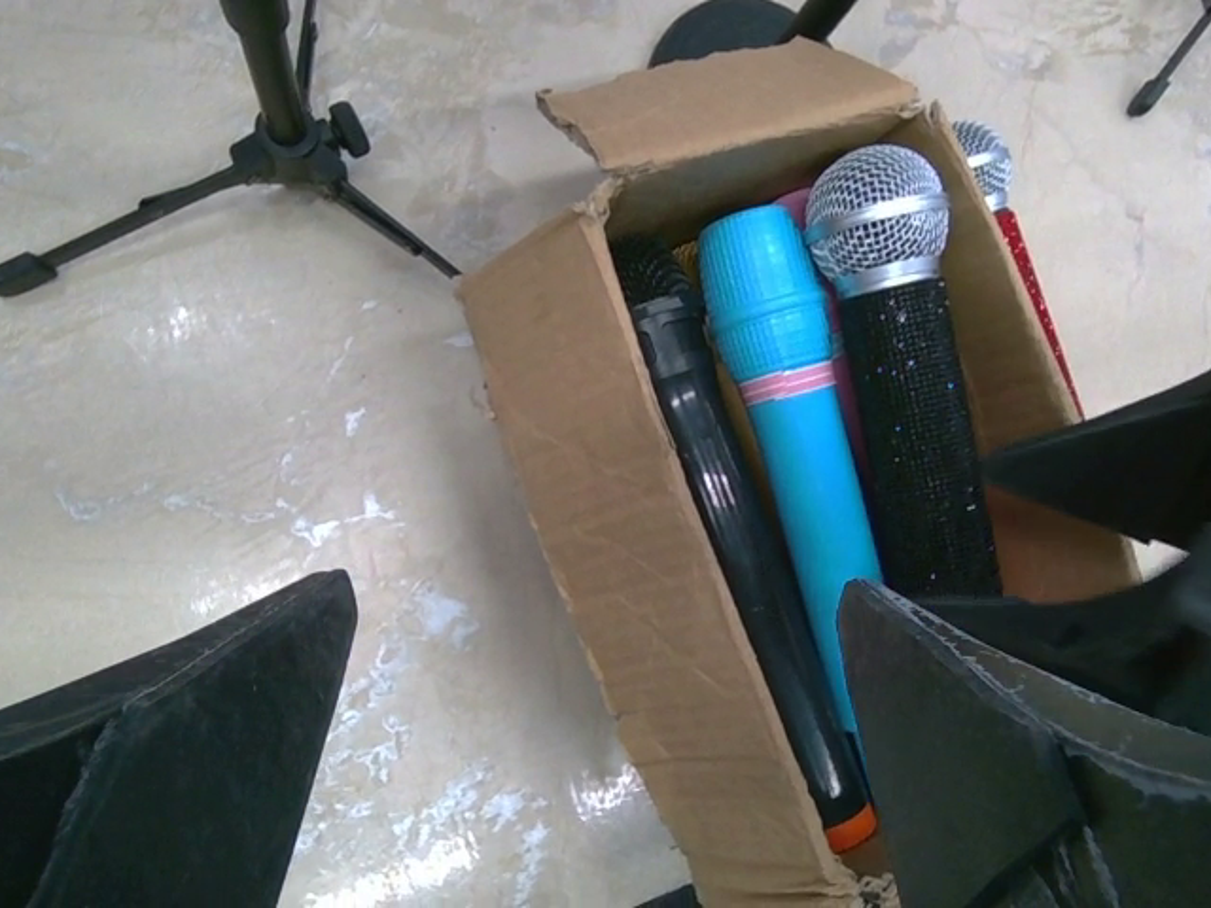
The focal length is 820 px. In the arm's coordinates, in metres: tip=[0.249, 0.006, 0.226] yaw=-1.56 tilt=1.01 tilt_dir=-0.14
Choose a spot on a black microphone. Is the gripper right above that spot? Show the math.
Black microphone: pixel (666, 303)
Where the gripper would land: (492, 588)
Offset right in the image: about 0.052 m
Offset up in the image: about 0.104 m
Image right, in the arm's axes = (cos(yaw), sin(yaw)) = (cos(-1.56), sin(-1.56)) = (0.011, -1.000)
Image up, in the arm's axes = (-sin(yaw), cos(yaw)) = (1.000, 0.011)
Move = offset right * image right + offset up * image up = 0.052 * (0.011, -1.000) + 0.104 * (1.000, 0.011) = (0.105, -0.051) m
Target = tip + move = (0.249, 0.006) + (0.105, -0.051) = (0.354, -0.045) m
Length of the move = sqrt(0.105^2 + (-0.051)^2) = 0.117 m
Lined up (within 0.02 m)? 0.117 >= 0.02, so no
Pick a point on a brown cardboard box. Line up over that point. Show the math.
Brown cardboard box: pixel (710, 133)
Where the gripper would land: (492, 588)
Offset right in the image: about 0.053 m
Offset up in the image: about 0.145 m
Image right, in the arm's axes = (cos(yaw), sin(yaw)) = (cos(-1.56), sin(-1.56)) = (0.011, -1.000)
Image up, in the arm's axes = (-sin(yaw), cos(yaw)) = (1.000, 0.011)
Move = offset right * image right + offset up * image up = 0.053 * (0.011, -1.000) + 0.145 * (1.000, 0.011) = (0.146, -0.051) m
Target = tip + move = (0.249, 0.006) + (0.146, -0.051) = (0.395, -0.045) m
Length of the move = sqrt(0.146^2 + (-0.051)^2) = 0.155 m
Lined up already (within 0.02 m)? 0.155 >= 0.02, so no
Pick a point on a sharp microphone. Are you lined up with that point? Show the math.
Sharp microphone: pixel (877, 203)
Where the gripper would land: (492, 588)
Offset right in the image: about 0.112 m
Offset up in the image: about 0.131 m
Image right, in the arm's axes = (cos(yaw), sin(yaw)) = (cos(-1.56), sin(-1.56)) = (0.011, -1.000)
Image up, in the arm's axes = (-sin(yaw), cos(yaw)) = (1.000, 0.011)
Move = offset right * image right + offset up * image up = 0.112 * (0.011, -1.000) + 0.131 * (1.000, 0.011) = (0.132, -0.111) m
Target = tip + move = (0.249, 0.006) + (0.132, -0.111) = (0.381, -0.105) m
Length of the move = sqrt(0.132^2 + (-0.111)^2) = 0.172 m
Lined up (within 0.02 m)? 0.172 >= 0.02, so no
